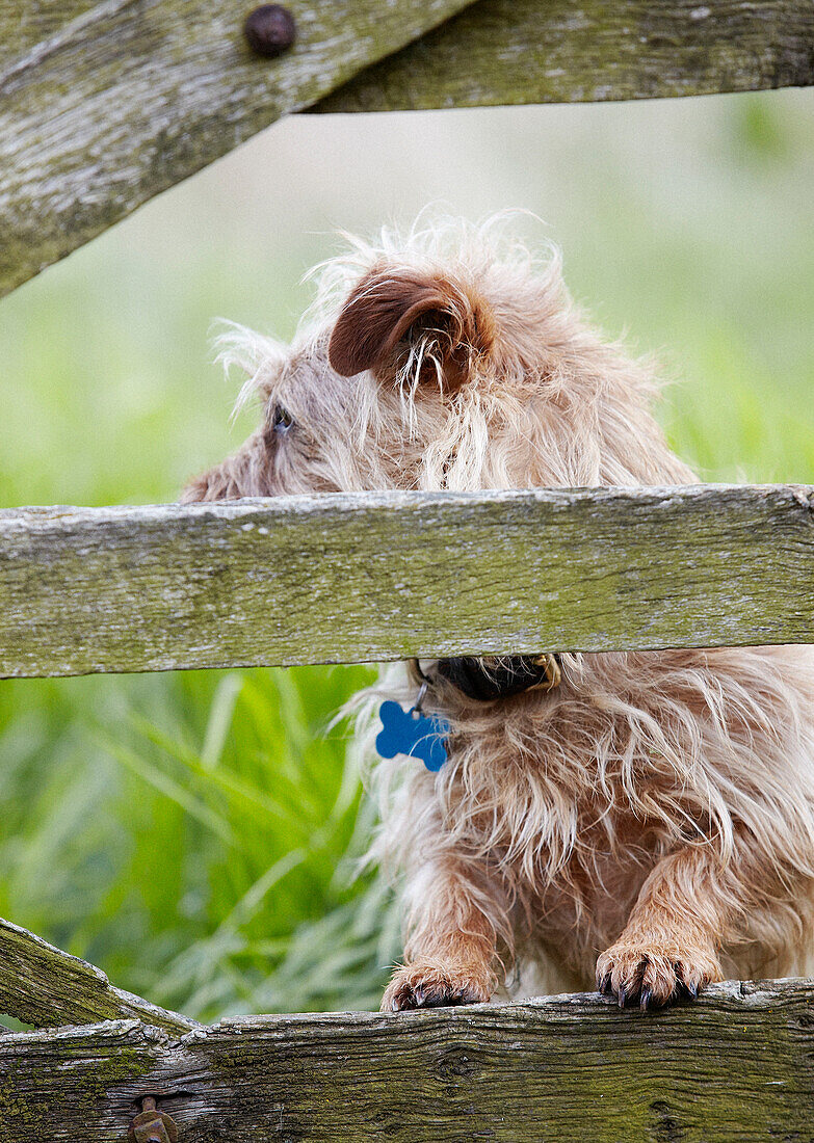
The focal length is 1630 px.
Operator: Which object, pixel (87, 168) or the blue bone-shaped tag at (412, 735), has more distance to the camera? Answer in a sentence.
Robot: In this photo, of pixel (87, 168) and the blue bone-shaped tag at (412, 735), the more distant one is the blue bone-shaped tag at (412, 735).
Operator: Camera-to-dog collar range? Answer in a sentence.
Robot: The camera's distance to the dog collar comes out to 67.8 cm.
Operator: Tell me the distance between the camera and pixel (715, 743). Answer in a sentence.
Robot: The scene depth at pixel (715, 743) is 66.9 cm.
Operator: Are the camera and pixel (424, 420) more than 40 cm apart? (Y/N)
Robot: Y
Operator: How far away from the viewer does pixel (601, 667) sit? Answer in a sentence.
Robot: The camera's distance to pixel (601, 667) comes out to 67.4 cm.
